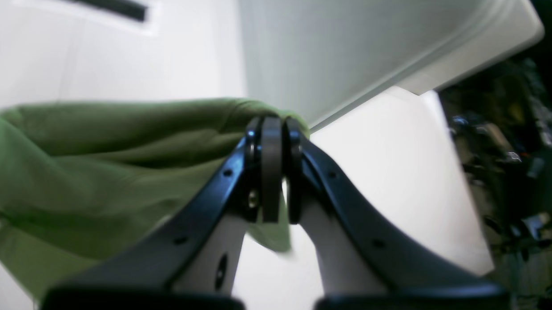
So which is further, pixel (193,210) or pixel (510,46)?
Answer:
Pixel (510,46).
